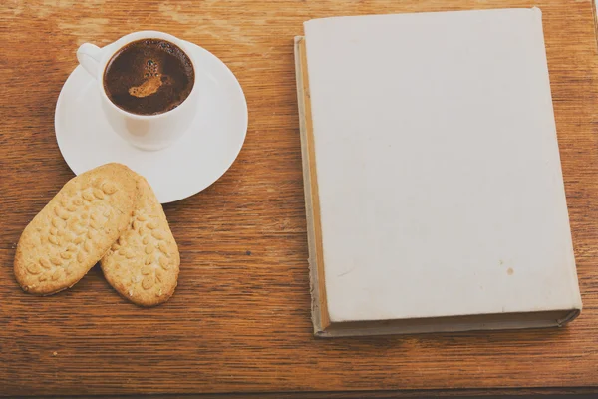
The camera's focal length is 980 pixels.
**Question:** To pick up the closed book located at (x=433, y=176), how wide is it across? Tell me briefly.
**Answer:** The closed book located at (x=433, y=176): about 16.0 centimetres.

**Question:** Give me the direct distance from the textured cookie located at (x=145, y=254) to the closed book located at (x=433, y=176). Tell me briefly.
**Answer:** roughly 18.5 centimetres

**Question:** What's the white saucer located at (x=170, y=161)'s width? Tell me briefly.
**Answer:** Close to 12.3 centimetres.

